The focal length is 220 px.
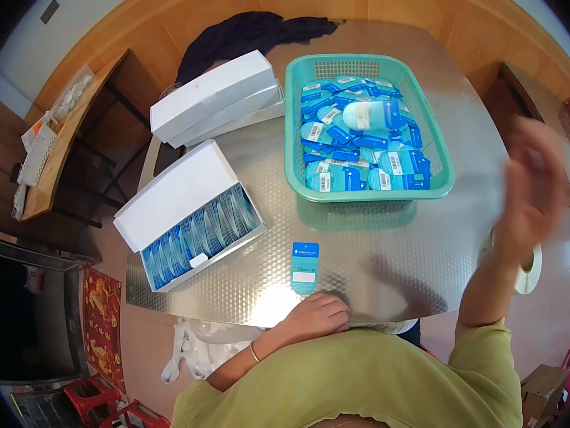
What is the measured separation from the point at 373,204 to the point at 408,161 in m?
0.263

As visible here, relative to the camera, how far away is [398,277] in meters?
0.516

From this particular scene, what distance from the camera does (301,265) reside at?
1.290 ft

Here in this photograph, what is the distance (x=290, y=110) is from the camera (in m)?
0.383

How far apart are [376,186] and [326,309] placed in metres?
0.217

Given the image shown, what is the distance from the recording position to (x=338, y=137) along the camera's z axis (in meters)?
0.374

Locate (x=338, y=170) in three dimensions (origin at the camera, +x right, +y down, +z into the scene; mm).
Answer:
(96, -79, 384)

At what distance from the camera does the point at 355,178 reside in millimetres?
368

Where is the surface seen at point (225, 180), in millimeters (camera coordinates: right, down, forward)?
(-113, -63, 402)

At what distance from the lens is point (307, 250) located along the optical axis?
399 mm

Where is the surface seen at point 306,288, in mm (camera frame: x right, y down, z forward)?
(38, 134, 377)

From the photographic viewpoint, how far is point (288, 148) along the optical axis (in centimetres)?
35.8

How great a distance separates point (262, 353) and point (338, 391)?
15.1cm

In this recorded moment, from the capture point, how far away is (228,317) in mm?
2626

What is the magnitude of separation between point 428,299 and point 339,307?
1.171 ft

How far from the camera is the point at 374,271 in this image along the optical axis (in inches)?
21.04

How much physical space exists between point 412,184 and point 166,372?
1332mm
